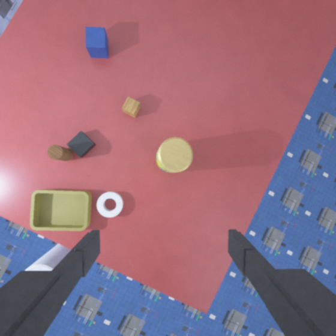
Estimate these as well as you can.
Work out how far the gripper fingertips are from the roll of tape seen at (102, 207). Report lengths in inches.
15.9 inches
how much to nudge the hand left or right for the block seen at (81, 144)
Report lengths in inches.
left: 7.8 inches
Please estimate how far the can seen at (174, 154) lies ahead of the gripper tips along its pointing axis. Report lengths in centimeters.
30.4 centimeters
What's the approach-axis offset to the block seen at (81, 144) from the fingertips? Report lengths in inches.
14.7 inches
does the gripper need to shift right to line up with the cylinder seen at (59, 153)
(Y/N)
N
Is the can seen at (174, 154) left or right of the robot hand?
right
